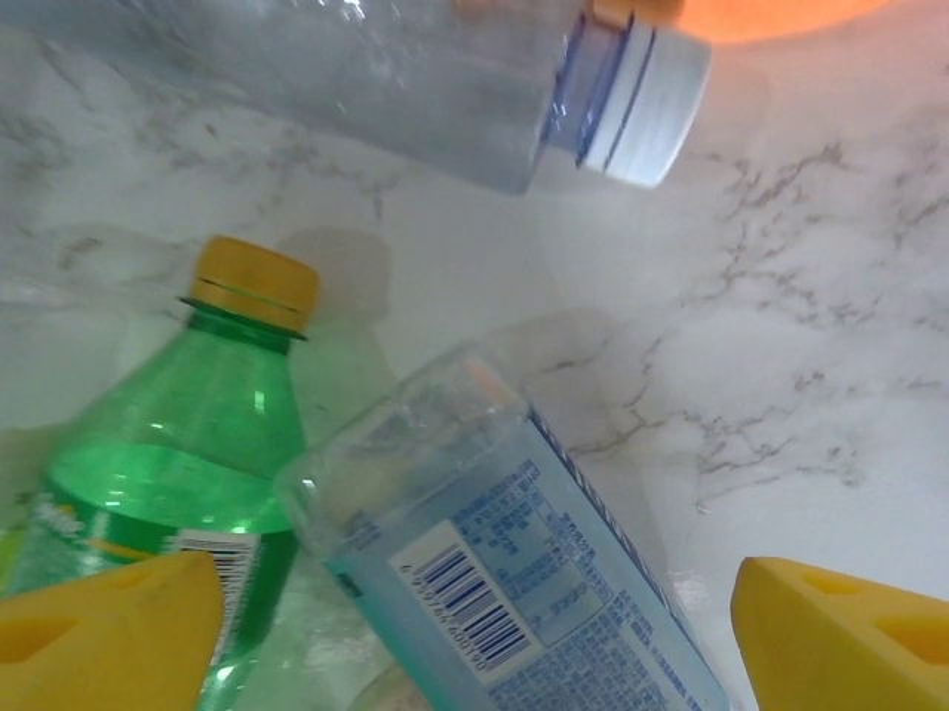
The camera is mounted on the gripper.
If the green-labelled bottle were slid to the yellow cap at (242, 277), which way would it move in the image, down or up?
up

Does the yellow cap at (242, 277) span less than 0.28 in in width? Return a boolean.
false

